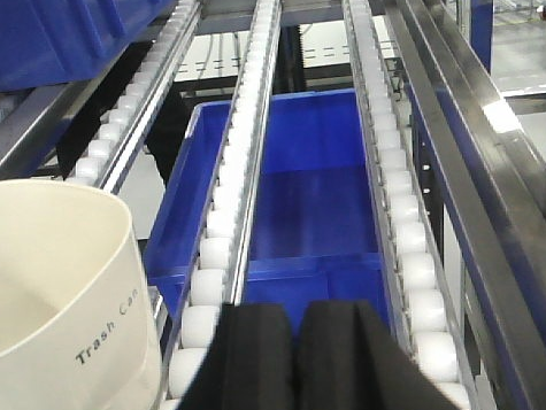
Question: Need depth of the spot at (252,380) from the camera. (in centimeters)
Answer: 8.7cm

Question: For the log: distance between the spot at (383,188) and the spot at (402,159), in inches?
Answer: 1.5in

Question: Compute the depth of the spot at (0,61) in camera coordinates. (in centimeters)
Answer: 65.6cm

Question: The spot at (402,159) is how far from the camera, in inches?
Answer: 19.0in

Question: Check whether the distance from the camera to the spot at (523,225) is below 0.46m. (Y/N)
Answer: Y

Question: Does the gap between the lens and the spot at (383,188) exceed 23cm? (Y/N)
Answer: Y

